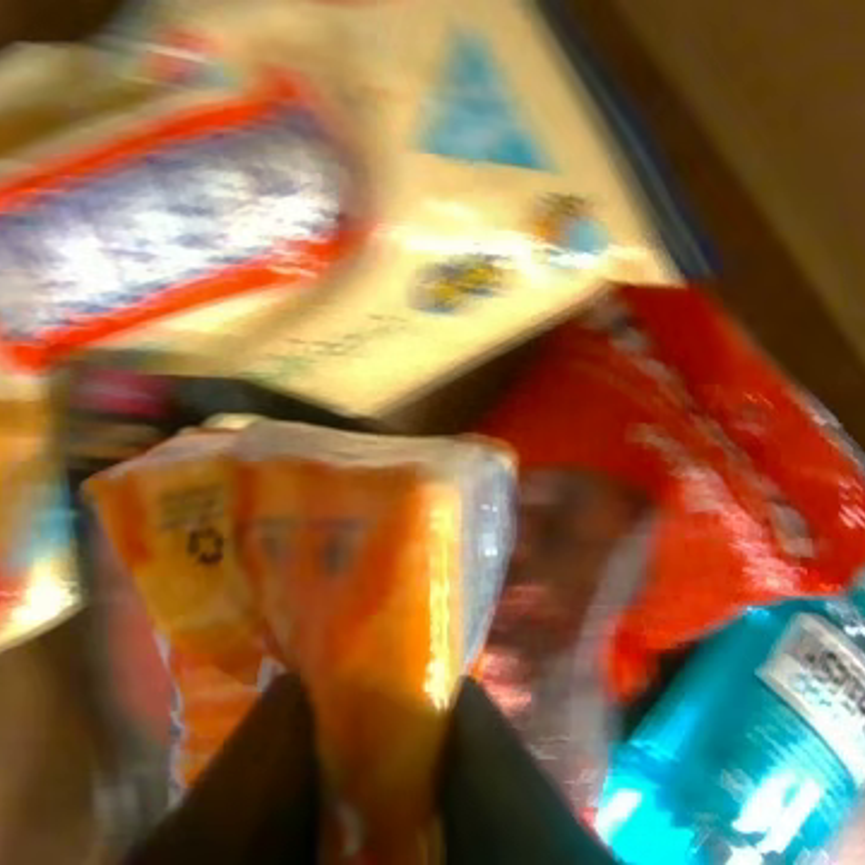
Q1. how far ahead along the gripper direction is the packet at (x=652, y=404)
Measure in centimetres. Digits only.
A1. 11.0

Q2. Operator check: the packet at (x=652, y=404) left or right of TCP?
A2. right

